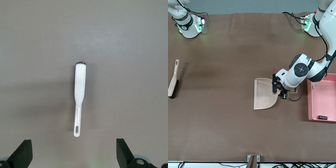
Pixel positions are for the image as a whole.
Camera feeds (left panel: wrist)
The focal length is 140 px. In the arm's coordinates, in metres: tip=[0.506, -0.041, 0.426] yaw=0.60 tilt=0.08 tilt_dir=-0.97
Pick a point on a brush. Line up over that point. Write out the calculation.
Brush: at (80, 85)
Where the gripper would land: (80, 85)
Offset right in the picture ≈ 0.001 m
Offset up in the picture ≈ -0.001 m
Picture right, in the arm's axes = (cos(yaw), sin(yaw)) = (cos(0.60), sin(0.60)) = (0.825, 0.565)
Picture up, in the arm's axes = (-sin(yaw), cos(yaw)) = (-0.565, 0.825)
Move = offset right * picture right + offset up * picture up = 0.001 * (0.825, 0.565) + (-0.001) * (-0.565, 0.825) = (0.001, 0.000) m
New position = tip + move = (0.506, -0.041) + (0.001, 0.000) = (0.507, -0.041) m
Distance to move = sqrt(0.001^2 + 0.000^2) = 0.001 m
Lined up to begin with (within 0.02 m)? 0.001 < 0.02, so yes
